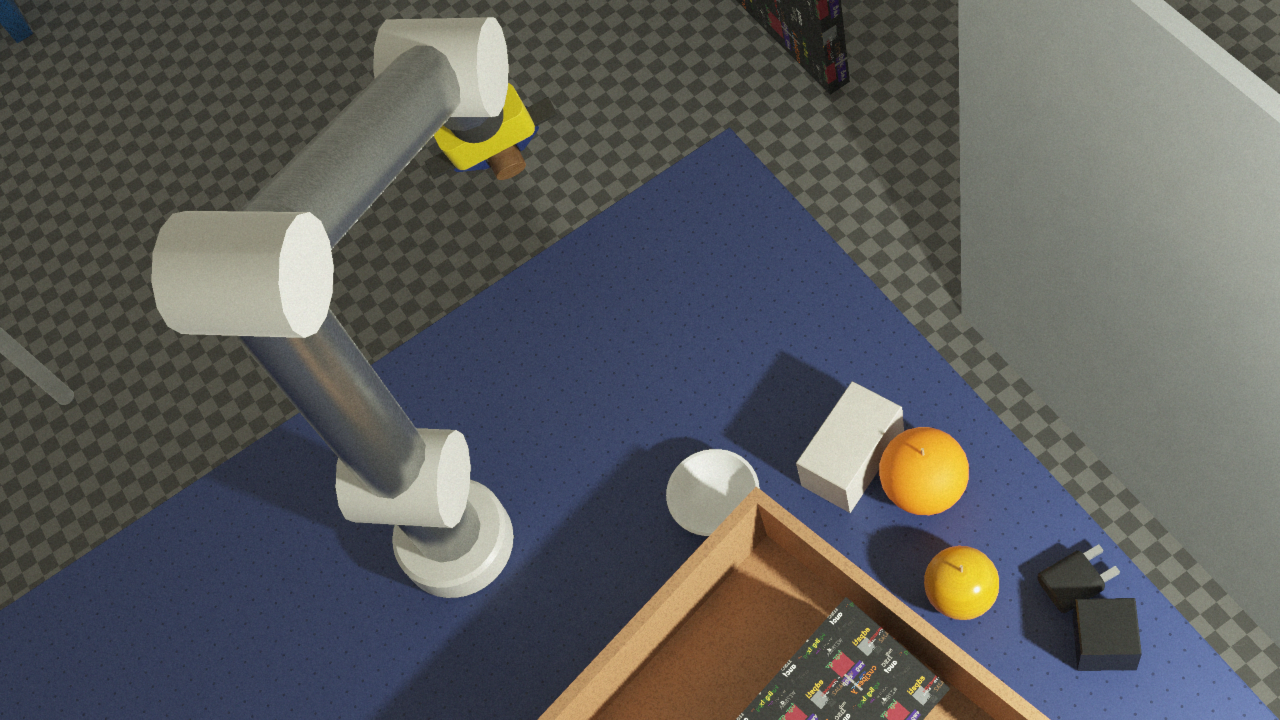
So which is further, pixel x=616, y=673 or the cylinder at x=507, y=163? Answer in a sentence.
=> Of pixel x=616, y=673 and the cylinder at x=507, y=163, the more remote from the camera is the cylinder at x=507, y=163.
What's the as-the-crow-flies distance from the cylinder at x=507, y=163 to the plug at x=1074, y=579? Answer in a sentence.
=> From the cylinder at x=507, y=163 to the plug at x=1074, y=579 it is 0.64 m.
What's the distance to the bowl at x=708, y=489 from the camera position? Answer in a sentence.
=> Relative to the camera, the bowl at x=708, y=489 sits at a depth of 1.36 m.
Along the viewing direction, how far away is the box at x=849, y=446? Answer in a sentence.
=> From where the picture was taken, the box at x=849, y=446 is about 1.30 m away.
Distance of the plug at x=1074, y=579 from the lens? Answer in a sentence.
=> In camera coordinates, the plug at x=1074, y=579 has a depth of 1.24 m.
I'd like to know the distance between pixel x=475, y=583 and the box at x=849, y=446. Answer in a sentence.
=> A straight line from pixel x=475, y=583 to the box at x=849, y=446 would be 0.35 m long.
